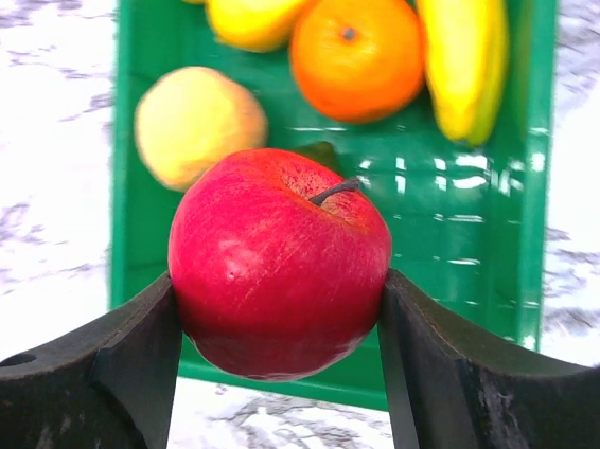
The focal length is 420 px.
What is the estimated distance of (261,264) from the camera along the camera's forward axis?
10.6cm

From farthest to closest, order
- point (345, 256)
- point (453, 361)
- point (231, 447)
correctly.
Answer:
point (231, 447) → point (345, 256) → point (453, 361)

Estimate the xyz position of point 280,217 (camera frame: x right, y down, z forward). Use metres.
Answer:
(-0.005, -0.002, 0.110)

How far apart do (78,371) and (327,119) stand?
0.24m

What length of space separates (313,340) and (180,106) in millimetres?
168

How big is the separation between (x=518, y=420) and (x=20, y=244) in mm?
416

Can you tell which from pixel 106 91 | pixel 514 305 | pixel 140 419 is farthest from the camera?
pixel 106 91

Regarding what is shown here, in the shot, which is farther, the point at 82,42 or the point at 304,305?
the point at 82,42

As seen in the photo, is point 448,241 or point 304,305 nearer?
point 304,305

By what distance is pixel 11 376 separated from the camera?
5.7cm

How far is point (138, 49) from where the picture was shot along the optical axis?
263 mm

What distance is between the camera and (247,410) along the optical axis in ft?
1.01

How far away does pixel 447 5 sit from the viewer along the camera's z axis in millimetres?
197

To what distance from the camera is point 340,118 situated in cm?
23.8

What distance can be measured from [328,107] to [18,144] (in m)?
0.29

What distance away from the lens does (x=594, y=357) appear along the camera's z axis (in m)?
0.24

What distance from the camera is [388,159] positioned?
0.27m

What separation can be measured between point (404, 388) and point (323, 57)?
0.553ft

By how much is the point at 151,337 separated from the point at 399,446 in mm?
71

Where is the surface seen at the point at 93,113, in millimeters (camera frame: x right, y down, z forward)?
(-168, -90, 339)

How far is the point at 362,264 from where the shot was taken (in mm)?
118

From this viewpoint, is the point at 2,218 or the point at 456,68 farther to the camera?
the point at 2,218

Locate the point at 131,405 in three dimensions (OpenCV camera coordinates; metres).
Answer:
(-0.035, 0.037, 0.086)
